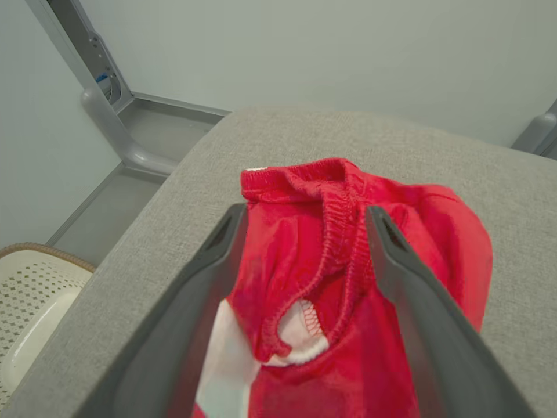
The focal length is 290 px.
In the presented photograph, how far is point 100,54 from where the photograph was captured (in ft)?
2.402

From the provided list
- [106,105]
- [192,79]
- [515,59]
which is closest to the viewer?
[515,59]

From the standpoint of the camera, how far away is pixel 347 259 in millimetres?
137

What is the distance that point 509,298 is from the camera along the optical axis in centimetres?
17.4

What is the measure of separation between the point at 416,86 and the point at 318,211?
49.1 centimetres

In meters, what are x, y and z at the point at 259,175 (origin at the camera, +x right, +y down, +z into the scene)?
(-0.013, -0.023, 0.193)

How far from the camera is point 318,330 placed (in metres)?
0.125

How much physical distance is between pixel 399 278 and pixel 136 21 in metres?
0.781

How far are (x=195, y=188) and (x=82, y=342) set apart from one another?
14.1 centimetres

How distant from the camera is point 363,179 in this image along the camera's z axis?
17.0 centimetres

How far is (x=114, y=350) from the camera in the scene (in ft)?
0.614

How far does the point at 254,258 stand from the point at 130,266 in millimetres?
135

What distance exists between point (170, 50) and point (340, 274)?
713 millimetres

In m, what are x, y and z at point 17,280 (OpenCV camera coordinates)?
(-0.477, 0.130, 0.531)

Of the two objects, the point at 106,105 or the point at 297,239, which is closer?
the point at 297,239

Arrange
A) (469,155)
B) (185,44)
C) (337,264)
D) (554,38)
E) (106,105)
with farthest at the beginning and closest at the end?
(185,44), (106,105), (554,38), (469,155), (337,264)

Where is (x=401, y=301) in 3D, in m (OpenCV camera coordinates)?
(0.035, 0.026, 0.077)

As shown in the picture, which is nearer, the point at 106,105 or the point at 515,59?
the point at 515,59

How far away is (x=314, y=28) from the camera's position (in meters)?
0.498

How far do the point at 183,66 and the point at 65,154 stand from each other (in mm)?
327

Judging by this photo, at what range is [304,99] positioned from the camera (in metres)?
0.634

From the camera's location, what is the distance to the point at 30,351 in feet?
1.830

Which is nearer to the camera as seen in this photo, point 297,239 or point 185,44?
point 297,239
